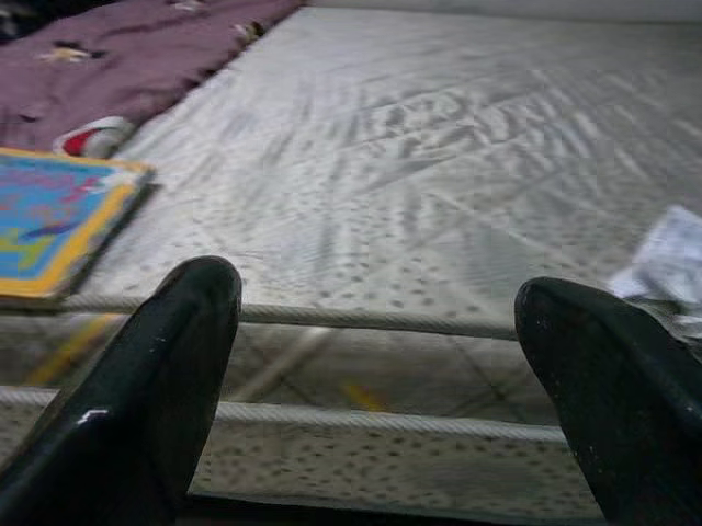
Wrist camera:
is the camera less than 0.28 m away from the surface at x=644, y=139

No.

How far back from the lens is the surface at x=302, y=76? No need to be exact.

About 0.77 m.

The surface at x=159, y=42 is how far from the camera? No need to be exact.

About 0.85 m.

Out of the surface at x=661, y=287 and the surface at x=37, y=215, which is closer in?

The surface at x=661, y=287.

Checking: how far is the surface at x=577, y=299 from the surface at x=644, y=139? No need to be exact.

About 0.63 m.

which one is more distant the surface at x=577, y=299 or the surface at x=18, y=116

The surface at x=18, y=116.

